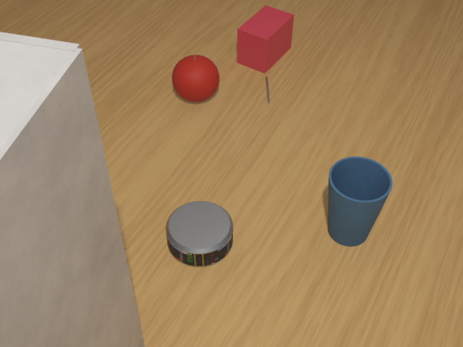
**Question:** how far is the can seen at (200, 233) from the cup seen at (358, 185) in real life
[A] 21 centimetres
[B] 10 centimetres
**Answer:** [A] 21 centimetres

**Question:** which is nearer, the block seen at (264, 38) or the can seen at (200, 233)
[A] the can
[B] the block
**Answer:** [A] the can

**Question:** what depth is the cup seen at (358, 185) at
[A] 75 centimetres
[B] 129 centimetres
**Answer:** [A] 75 centimetres

**Question:** Please tell me the depth of the spot at (265, 71) as seen from the camera.
[A] 101 centimetres
[B] 149 centimetres
**Answer:** [A] 101 centimetres

